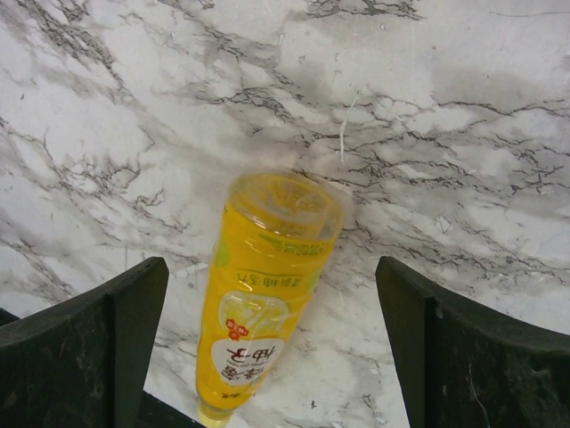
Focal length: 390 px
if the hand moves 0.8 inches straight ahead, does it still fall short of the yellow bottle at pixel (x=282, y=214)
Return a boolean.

true

